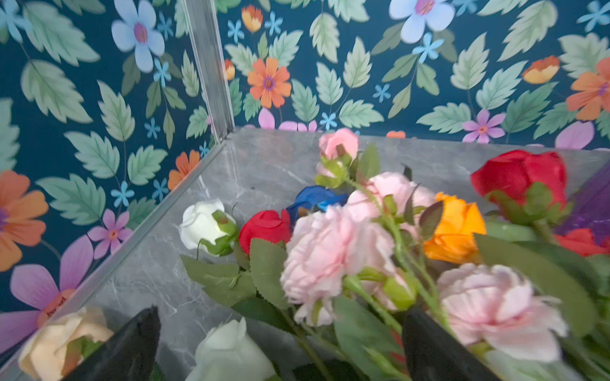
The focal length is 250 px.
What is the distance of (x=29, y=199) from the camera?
222 mm

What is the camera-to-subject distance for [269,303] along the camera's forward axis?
0.619 feet

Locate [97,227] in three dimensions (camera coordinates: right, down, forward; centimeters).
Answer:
(-26.1, 4.4, 29.3)

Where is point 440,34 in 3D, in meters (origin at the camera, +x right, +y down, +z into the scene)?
(0.197, -0.216, 0.378)

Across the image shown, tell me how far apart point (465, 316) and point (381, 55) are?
371 millimetres

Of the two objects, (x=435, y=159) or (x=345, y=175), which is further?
(x=435, y=159)

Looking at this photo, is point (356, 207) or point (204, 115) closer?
point (356, 207)

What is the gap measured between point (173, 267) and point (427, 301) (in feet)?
0.729

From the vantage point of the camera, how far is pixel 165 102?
1.235 ft

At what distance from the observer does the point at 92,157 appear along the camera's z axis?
0.276 m

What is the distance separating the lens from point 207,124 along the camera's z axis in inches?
19.22

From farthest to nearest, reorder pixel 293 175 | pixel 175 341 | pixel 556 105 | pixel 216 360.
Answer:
pixel 556 105, pixel 293 175, pixel 175 341, pixel 216 360

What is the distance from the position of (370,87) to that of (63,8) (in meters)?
0.416

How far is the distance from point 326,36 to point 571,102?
37.1 cm

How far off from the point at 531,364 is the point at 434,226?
0.255 feet

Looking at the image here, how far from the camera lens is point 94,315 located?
0.177 metres

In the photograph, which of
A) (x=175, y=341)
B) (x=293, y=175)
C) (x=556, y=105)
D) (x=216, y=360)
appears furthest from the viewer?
(x=556, y=105)

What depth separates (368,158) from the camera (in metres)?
0.289

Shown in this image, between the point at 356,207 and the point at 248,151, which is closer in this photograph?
the point at 356,207

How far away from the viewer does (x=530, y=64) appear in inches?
14.96

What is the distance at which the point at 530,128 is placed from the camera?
1.393 feet

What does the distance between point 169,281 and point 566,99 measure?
0.574m

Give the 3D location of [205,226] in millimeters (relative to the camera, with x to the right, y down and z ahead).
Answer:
(-94, 32, 228)
